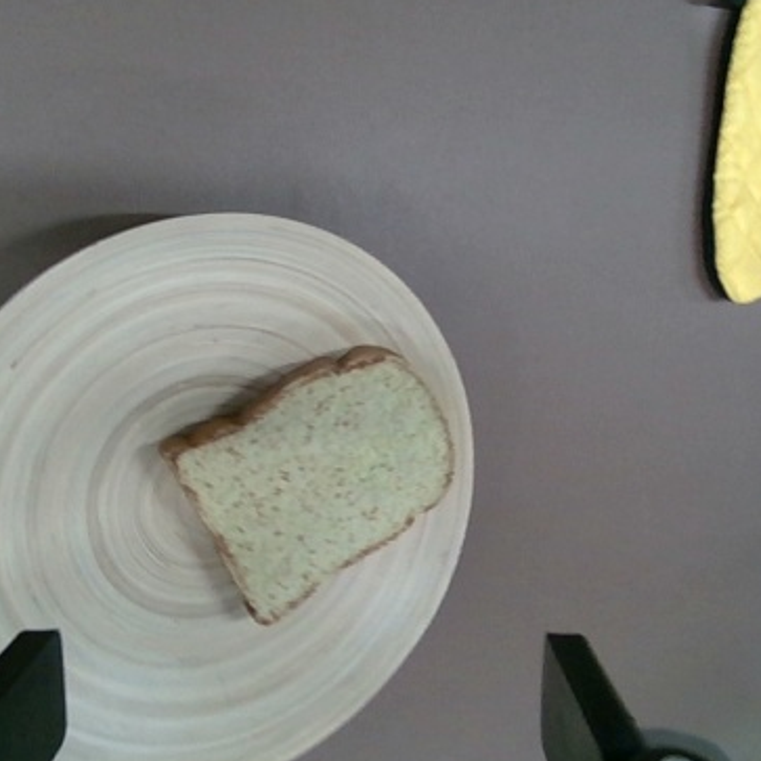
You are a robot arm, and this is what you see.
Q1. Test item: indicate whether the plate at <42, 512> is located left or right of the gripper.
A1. left

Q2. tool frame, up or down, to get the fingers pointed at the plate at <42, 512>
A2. down

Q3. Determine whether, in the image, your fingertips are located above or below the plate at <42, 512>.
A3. below

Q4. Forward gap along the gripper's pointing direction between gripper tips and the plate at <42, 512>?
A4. approx. 22.1 cm

